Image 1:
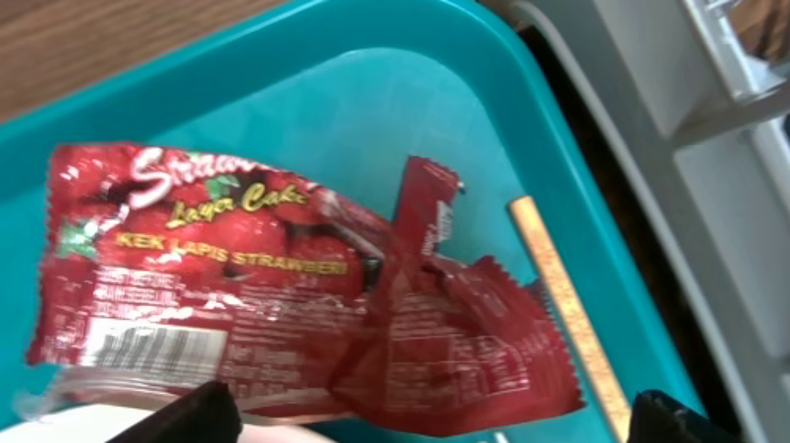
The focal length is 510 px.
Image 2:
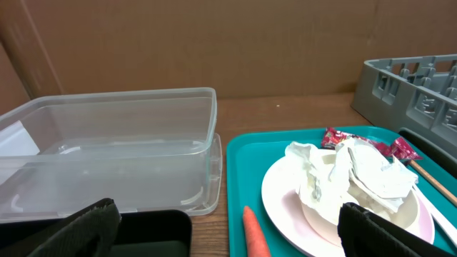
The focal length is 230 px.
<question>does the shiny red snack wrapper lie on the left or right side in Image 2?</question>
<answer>Right</answer>
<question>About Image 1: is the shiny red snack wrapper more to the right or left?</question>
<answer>Left</answer>
